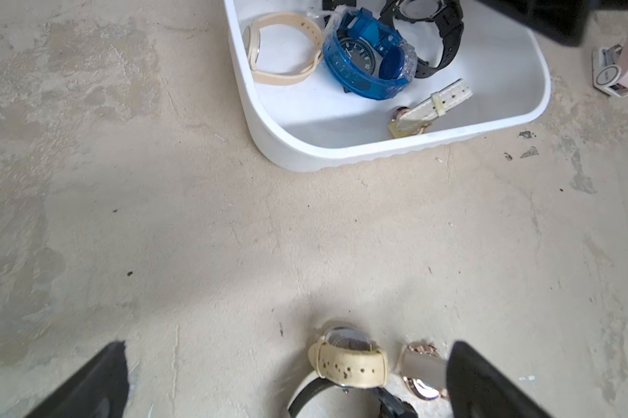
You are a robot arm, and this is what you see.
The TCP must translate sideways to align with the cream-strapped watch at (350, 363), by 3.1 centimetres right.
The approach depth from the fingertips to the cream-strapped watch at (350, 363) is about 4.6 centimetres.
